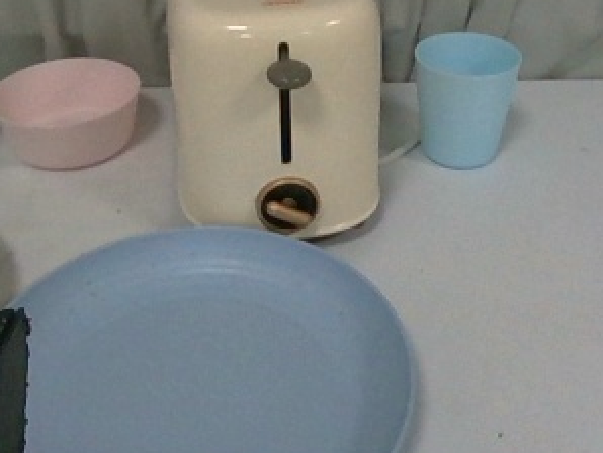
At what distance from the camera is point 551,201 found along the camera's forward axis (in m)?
0.58

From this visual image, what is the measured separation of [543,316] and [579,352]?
0.03 meters

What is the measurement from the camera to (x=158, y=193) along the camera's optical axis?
0.59m

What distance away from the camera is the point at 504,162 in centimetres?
61.7

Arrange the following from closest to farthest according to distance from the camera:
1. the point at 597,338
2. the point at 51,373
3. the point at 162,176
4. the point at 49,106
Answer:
1. the point at 51,373
2. the point at 597,338
3. the point at 162,176
4. the point at 49,106

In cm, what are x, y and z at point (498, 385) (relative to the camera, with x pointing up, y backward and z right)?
(-8.3, -44.4, 10.4)

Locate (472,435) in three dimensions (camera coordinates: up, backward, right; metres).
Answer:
(-0.103, -0.418, 0.084)

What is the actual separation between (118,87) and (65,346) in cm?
26.8

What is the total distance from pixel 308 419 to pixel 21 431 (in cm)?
32.4

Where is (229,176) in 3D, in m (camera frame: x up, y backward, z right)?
(0.031, -0.496, -0.045)

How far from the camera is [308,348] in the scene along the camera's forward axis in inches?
17.89

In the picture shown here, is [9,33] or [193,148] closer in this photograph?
[193,148]

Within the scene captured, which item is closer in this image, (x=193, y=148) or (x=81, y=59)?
(x=193, y=148)

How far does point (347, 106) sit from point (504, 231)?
0.15 m

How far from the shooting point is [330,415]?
41.8 centimetres

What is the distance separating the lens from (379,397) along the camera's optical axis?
41.8 cm

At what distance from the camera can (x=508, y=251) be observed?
21.04 inches

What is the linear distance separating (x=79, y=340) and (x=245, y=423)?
0.360 feet

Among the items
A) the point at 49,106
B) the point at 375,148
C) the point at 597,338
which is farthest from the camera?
the point at 49,106

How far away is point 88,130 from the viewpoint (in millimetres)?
589

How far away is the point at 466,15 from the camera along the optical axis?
2.183ft

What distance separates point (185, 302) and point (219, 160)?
3.44 inches

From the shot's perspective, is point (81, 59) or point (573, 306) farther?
point (81, 59)
